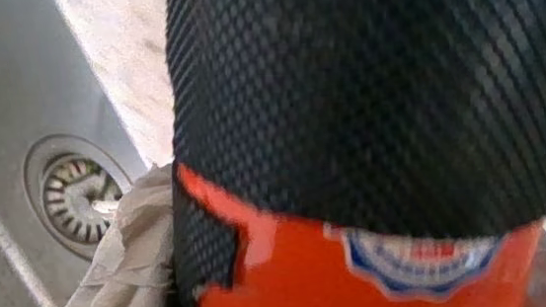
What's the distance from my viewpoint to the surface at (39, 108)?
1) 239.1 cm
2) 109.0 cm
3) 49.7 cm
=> 3
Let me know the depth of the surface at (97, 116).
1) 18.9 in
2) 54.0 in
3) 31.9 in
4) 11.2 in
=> 1
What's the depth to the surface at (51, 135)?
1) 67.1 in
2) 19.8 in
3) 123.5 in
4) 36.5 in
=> 2
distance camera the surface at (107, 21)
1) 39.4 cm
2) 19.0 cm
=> 2
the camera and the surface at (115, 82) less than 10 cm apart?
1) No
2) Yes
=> 1
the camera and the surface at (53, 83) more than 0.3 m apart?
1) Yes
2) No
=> 1
